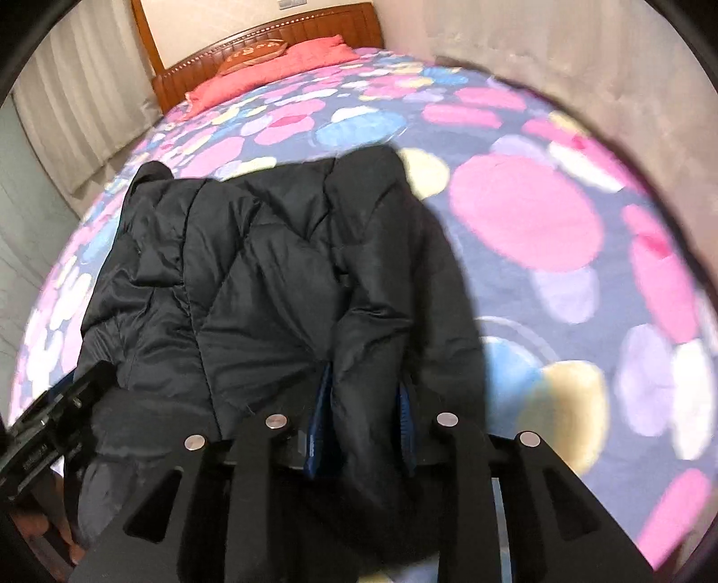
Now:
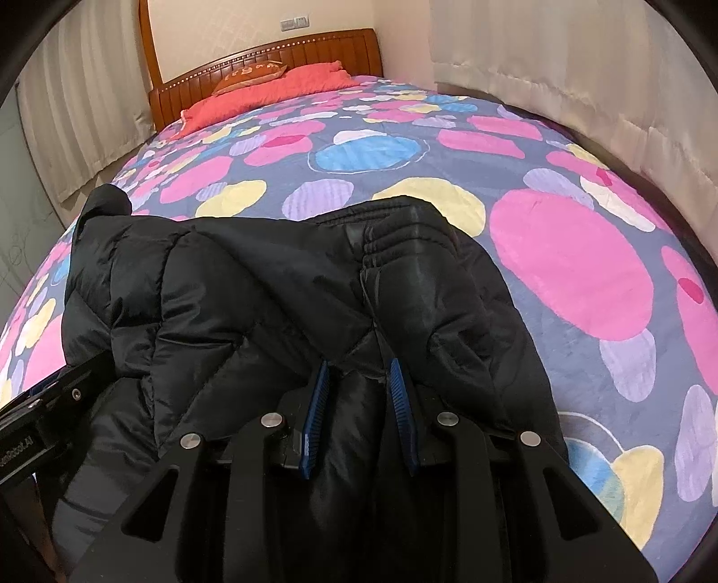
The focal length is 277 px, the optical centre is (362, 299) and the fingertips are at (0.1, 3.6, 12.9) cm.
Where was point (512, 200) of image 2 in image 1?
[476, 163]
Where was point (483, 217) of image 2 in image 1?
[447, 178]
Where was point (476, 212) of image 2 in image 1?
[441, 174]
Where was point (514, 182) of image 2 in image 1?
[483, 148]
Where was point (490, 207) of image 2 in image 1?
[454, 170]
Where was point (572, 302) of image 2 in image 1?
[514, 241]
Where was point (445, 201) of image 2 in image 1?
[418, 167]
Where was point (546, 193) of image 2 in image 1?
[510, 157]
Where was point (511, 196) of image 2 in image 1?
[476, 160]
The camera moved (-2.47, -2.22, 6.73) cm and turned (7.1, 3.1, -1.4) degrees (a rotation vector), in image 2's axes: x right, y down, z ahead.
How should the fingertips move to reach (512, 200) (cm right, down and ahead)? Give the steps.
Match in image 1: (476, 163)
Lens distortion: too large to triangulate
Depth ~ 21.7 cm
Right of the camera ~ 13.9 cm
Down from the camera ~ -9.2 cm
From the fingertips = (right, down, depth) - fingertips = (13.9, -9.2, 21.7) - (0.1, 3.6, 12.9) = (13.8, -12.8, 8.8) cm
Between the fingers? no
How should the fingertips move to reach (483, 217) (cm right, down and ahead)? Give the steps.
Match in image 1: (447, 178)
Lens distortion: large, but it has little effect on this depth
Without the rotation = (447, 178) rotated by (-7.1, -3.1, 1.4) degrees = (430, 220)
Disparity in x = 430 - 483 = -53 px
Pixels from centre = 430 - 362 = 68 px
Depth = (focal length * move right - pixels from centre * move ahead) / disparity = (277 * (-2.47) - 68 * 6.73) / (-53) = (-684.19 - 457.64) / (-53) = -1141.83 / (-53) = 21.5 cm
Right of the camera ~ 10.5 cm
Down from the camera ~ -7.2 cm
From the fingertips = (right, down, depth) - fingertips = (10.5, -7.2, 21.5) - (0.1, 3.6, 12.9) = (10.4, -10.8, 8.6) cm
Between the fingers? no
